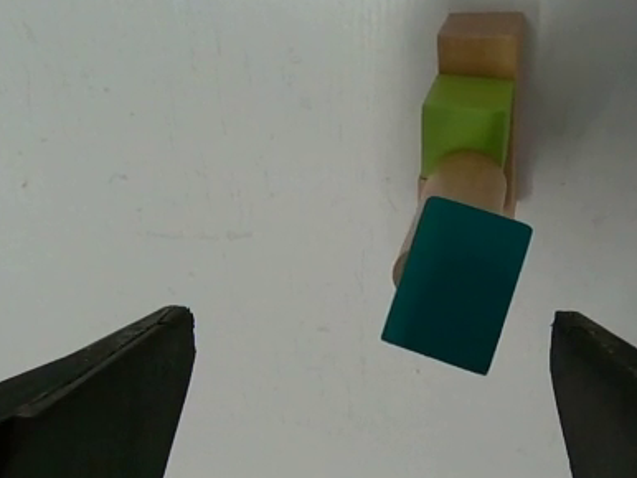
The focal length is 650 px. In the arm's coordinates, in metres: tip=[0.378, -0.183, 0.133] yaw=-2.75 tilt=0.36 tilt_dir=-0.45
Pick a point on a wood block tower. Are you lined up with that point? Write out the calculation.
Wood block tower: pixel (469, 180)
Going straight down, the gripper lands at: (425, 192)
Offset right in the picture ≈ 0.014 m
Offset up in the picture ≈ 0.010 m
Picture right, in the arm's axes = (cos(yaw), sin(yaw)) = (cos(-2.75), sin(-2.75)) = (-0.924, -0.382)
Picture up, in the arm's axes = (-sin(yaw), cos(yaw)) = (0.382, -0.924)
Move = offset right × picture right + offset up × picture up = 0.014 × (-0.924, -0.382) + 0.010 × (0.382, -0.924) = (-0.009, -0.015) m
Target = tip + move = (0.378, -0.183) + (-0.009, -0.015) = (0.369, -0.198) m
Length of the move = √((-0.009)² + (-0.015)²) = 0.017 m
Lined up (within 0.02 m)? 0.017 < 0.02, so yes
